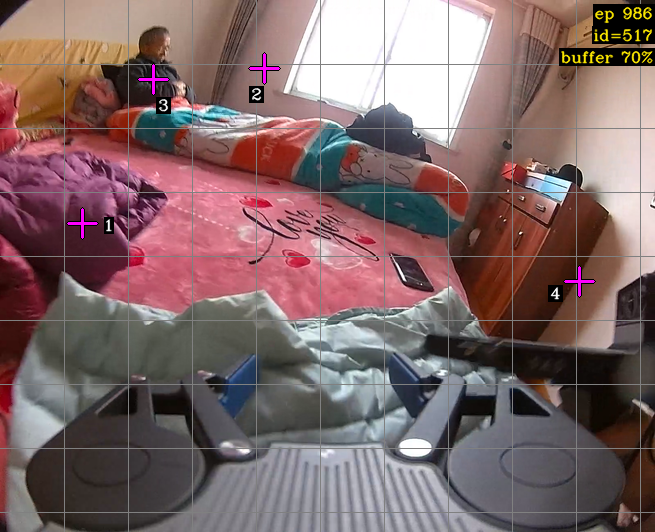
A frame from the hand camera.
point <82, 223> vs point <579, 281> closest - Point <82, 223>
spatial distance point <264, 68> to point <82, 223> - 258.9 cm
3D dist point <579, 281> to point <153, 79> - 231.8 cm
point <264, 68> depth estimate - 204.6 cm
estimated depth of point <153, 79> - 106.5 cm
